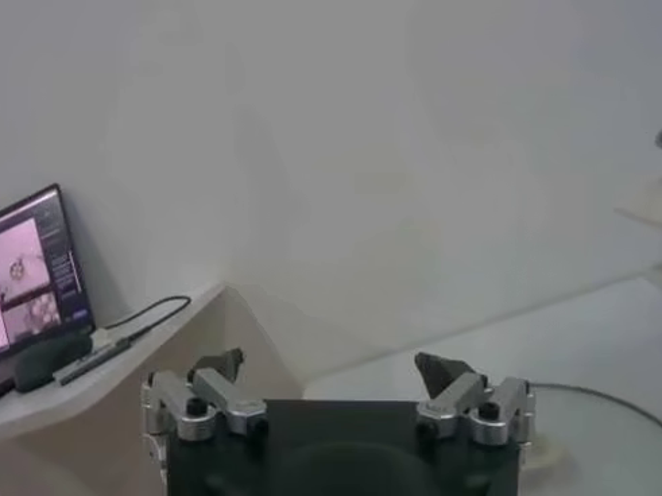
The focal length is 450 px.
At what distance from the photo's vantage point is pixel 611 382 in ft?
1.444

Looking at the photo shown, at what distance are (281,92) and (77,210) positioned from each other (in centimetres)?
39.5

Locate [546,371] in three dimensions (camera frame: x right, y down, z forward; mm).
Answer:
(237, 135, 494)

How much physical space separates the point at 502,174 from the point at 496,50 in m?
0.158

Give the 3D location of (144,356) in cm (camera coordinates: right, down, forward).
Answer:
(-20.1, 11.7, 46.9)

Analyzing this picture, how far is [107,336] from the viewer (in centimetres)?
56.9

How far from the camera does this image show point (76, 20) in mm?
655

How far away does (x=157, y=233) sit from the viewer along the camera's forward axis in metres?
0.704

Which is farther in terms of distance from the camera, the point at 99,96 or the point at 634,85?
the point at 99,96

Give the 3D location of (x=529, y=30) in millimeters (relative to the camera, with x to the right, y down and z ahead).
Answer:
(248, -272, 562)

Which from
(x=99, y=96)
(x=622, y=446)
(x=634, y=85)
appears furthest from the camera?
(x=99, y=96)

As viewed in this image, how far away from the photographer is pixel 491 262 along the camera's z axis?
2.067 ft

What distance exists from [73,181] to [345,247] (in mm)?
460

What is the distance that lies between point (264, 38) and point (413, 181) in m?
0.288

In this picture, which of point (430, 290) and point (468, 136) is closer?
point (468, 136)

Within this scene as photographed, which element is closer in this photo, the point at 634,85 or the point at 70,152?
the point at 634,85

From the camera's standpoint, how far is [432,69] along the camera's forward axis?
0.590 m

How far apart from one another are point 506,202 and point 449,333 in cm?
20.3

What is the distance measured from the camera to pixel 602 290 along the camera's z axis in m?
0.600

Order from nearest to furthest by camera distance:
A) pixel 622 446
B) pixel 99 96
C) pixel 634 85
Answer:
pixel 622 446
pixel 634 85
pixel 99 96

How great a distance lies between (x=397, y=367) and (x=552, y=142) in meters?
0.366

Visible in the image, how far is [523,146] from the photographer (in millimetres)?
592

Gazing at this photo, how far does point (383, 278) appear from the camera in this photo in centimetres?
66.0
